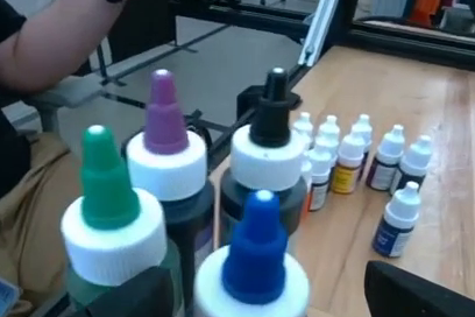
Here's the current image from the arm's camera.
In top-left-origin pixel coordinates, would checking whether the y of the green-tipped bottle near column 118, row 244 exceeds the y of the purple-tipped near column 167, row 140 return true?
Yes
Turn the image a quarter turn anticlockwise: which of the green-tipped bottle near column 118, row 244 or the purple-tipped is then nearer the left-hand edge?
The purple-tipped
